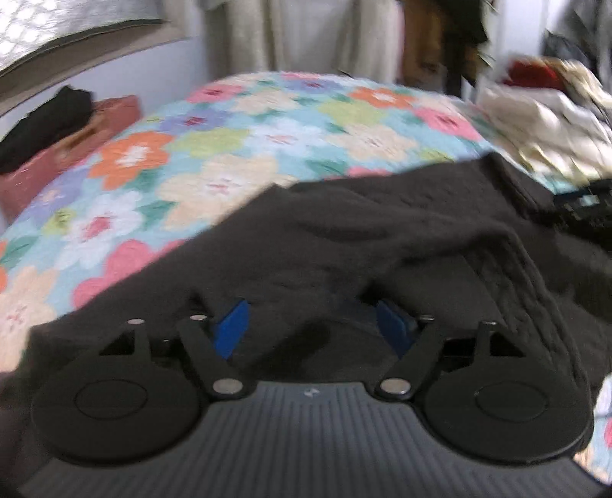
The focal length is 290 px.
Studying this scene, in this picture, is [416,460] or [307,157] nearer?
[416,460]

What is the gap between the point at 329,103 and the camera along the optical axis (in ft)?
1.698

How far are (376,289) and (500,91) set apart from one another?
1.977 feet

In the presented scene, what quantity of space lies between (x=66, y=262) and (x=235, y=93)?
1.627ft

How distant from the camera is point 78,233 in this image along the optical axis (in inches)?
10.68

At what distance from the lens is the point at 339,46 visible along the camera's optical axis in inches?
39.82

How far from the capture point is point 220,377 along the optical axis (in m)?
0.063

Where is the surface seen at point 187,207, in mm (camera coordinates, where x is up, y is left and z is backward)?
(37, 130, -283)

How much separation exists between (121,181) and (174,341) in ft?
1.201

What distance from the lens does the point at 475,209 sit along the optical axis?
0.902 ft

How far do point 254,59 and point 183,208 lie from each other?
0.970 meters

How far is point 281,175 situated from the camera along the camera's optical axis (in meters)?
0.322

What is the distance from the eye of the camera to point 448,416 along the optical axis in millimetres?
47

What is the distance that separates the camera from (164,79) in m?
0.871

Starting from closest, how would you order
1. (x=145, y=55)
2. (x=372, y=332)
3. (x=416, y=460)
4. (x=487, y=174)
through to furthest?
(x=416, y=460)
(x=372, y=332)
(x=487, y=174)
(x=145, y=55)

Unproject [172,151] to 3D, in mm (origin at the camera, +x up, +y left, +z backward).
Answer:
(136, 205, -375)

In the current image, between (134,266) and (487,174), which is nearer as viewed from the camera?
(134,266)

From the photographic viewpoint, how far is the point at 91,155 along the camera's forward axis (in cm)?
39.7

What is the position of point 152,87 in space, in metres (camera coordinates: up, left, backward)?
(0.580, 0.588, -0.831)

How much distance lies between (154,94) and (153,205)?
0.865m

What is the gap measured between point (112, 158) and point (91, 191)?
90 millimetres

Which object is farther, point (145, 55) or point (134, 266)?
point (145, 55)

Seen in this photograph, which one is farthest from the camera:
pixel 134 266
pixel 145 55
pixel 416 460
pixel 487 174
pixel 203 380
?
pixel 145 55
